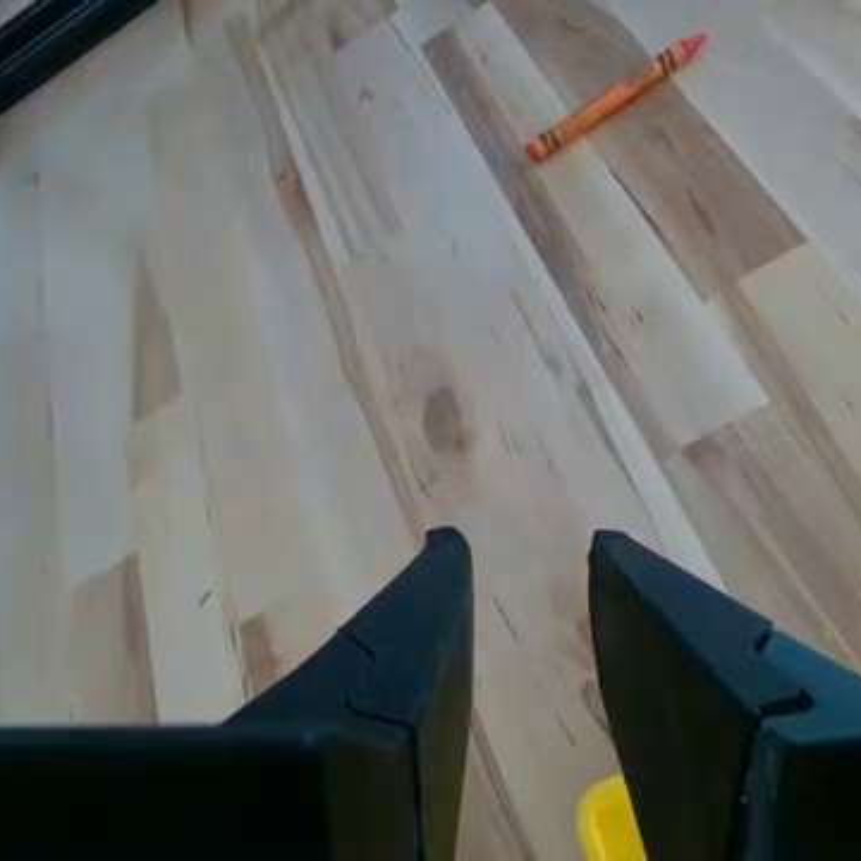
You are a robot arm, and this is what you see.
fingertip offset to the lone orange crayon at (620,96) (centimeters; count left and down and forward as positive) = -6, -7, +28
